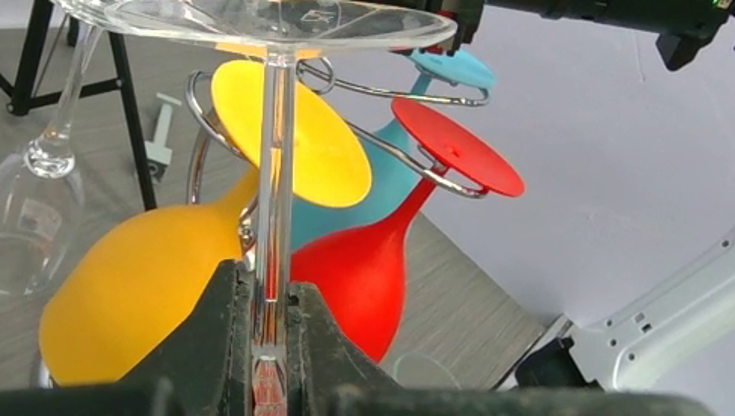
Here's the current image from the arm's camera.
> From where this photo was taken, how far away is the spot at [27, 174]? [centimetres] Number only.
33.1
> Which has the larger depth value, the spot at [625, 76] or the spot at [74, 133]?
spot at [625, 76]
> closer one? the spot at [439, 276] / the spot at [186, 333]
spot at [186, 333]
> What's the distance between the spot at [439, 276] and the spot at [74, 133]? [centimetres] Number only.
48.3
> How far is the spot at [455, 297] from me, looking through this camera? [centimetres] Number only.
84.7
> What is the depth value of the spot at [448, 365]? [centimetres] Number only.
74.0
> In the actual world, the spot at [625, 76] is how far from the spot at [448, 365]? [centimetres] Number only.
40.7
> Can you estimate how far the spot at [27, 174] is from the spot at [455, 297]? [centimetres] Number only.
60.7
